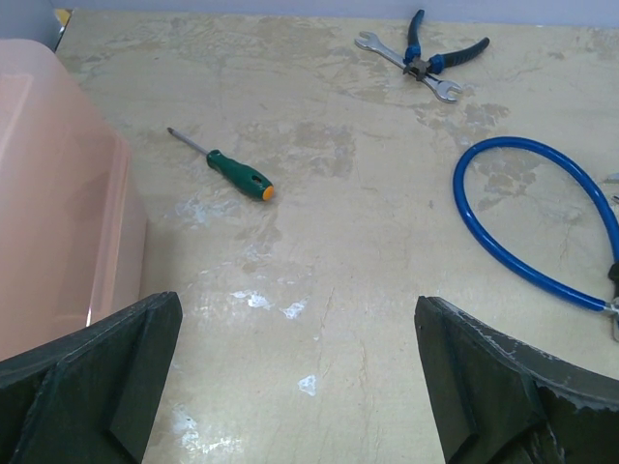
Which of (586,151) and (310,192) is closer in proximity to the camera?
(310,192)

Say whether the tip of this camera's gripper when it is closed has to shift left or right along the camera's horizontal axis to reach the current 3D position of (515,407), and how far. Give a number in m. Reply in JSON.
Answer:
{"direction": "right", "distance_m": 0.043}

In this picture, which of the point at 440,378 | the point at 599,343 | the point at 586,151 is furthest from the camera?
the point at 586,151

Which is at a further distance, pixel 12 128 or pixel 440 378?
pixel 12 128

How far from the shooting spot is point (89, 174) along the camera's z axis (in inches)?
11.60

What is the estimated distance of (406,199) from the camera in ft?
1.51

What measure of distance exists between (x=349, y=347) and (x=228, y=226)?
0.575ft

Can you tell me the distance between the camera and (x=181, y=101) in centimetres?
52.7

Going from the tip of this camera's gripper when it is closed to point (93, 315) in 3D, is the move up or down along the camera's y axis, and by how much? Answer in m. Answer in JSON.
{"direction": "down", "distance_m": 0.029}

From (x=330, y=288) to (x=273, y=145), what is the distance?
191 millimetres

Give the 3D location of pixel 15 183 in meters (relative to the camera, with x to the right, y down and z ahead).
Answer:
(-0.157, -0.026, 0.224)

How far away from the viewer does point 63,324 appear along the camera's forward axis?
24.7 centimetres

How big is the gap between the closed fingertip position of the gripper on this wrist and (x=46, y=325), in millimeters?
168

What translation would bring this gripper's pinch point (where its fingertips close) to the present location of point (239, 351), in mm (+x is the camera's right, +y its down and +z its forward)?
(-59, 82, 228)

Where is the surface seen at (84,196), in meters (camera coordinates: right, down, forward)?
(-0.152, -0.024, 0.284)

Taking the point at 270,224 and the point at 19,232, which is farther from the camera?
the point at 270,224

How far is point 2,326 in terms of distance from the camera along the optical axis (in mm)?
203

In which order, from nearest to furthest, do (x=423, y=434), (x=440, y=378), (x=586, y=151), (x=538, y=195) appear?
(x=440, y=378), (x=423, y=434), (x=538, y=195), (x=586, y=151)

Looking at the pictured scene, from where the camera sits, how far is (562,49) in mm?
600

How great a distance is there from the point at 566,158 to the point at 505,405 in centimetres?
50.5

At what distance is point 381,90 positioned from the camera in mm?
545

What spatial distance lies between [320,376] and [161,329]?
0.861ft

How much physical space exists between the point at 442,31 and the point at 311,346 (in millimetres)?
503

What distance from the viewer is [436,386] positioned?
12.2 cm

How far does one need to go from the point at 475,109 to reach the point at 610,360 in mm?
327

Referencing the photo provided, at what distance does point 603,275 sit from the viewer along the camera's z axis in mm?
423

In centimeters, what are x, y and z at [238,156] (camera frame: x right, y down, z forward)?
(-8.2, -8.8, 48.5)
